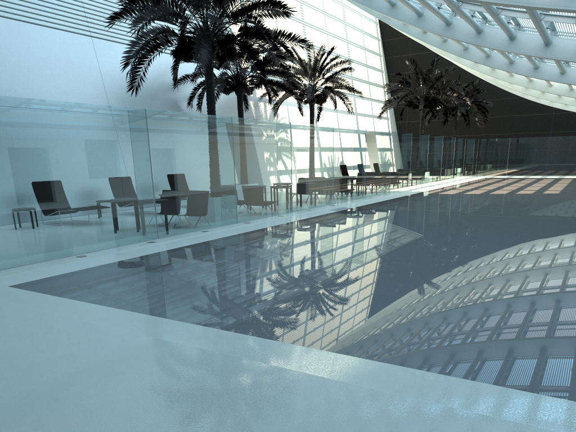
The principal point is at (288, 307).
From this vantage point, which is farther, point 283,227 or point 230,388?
point 283,227

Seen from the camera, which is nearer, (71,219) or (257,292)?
(257,292)

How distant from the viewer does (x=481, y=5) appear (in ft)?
37.9

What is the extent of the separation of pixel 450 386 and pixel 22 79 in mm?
15841

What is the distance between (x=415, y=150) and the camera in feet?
80.7

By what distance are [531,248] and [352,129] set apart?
1091cm

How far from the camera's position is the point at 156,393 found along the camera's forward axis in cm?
361

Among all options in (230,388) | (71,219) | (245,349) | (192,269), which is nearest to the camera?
(230,388)

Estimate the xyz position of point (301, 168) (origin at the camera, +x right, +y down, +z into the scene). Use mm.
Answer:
(434, -4372, 15449)

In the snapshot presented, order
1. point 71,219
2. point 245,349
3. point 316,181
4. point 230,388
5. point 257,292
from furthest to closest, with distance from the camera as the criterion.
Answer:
point 316,181 > point 71,219 > point 257,292 > point 245,349 > point 230,388

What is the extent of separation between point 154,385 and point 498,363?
281 centimetres

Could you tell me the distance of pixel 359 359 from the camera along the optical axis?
4237 mm

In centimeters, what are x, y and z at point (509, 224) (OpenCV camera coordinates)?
(544, -202, 1202)

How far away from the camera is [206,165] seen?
11695 millimetres

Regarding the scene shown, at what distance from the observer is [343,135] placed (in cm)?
1763

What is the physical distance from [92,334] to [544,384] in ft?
13.3

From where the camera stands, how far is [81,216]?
355 inches

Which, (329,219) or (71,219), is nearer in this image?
(71,219)

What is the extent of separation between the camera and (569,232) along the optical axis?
1073 centimetres

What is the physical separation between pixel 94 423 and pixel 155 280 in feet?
13.8

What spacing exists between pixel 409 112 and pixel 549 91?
1692cm

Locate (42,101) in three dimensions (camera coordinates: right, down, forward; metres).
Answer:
(-4.07, -3.41, 8.12)

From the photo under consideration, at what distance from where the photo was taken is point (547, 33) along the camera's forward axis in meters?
12.3
